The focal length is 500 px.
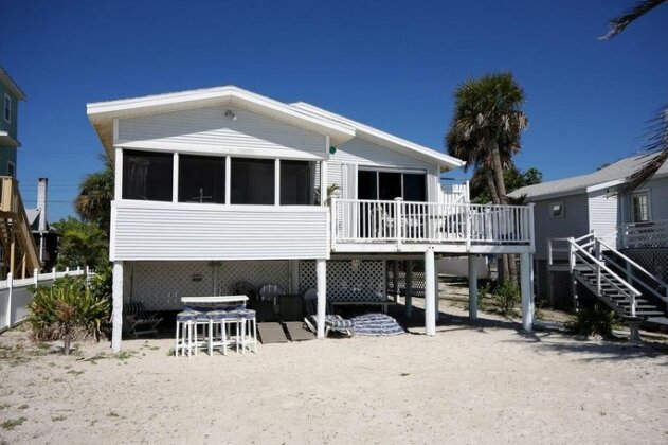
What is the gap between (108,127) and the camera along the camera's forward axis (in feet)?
40.0

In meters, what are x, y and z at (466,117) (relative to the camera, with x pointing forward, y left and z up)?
(23.42, -6.16, 4.91)

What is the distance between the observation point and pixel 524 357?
10.5 m

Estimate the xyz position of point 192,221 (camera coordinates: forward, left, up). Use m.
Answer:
(11.73, 3.31, 0.01)

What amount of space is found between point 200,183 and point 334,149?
12.5 feet

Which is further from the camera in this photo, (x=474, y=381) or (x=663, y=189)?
(x=663, y=189)

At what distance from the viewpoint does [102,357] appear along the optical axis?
10375mm

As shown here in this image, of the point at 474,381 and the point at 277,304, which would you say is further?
the point at 277,304

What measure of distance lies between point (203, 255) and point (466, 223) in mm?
6831

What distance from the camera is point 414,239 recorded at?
13.1 m

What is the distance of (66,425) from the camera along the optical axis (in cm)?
622

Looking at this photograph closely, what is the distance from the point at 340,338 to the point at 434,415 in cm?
628

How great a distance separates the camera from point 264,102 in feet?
40.2

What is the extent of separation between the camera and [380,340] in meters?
12.6

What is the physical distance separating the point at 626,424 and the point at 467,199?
417 inches

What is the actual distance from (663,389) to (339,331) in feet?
23.0

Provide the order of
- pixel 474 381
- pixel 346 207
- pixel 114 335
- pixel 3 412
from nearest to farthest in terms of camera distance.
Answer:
pixel 3 412, pixel 474 381, pixel 114 335, pixel 346 207

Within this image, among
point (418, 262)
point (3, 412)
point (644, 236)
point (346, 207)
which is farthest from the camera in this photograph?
point (418, 262)

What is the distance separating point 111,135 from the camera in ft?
41.8

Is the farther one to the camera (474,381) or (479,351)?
(479,351)

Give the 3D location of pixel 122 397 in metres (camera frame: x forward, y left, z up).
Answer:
(7.51, 3.16, -2.62)

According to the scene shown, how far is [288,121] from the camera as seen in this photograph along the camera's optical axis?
12.8m

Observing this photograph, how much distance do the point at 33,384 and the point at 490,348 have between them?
9136mm
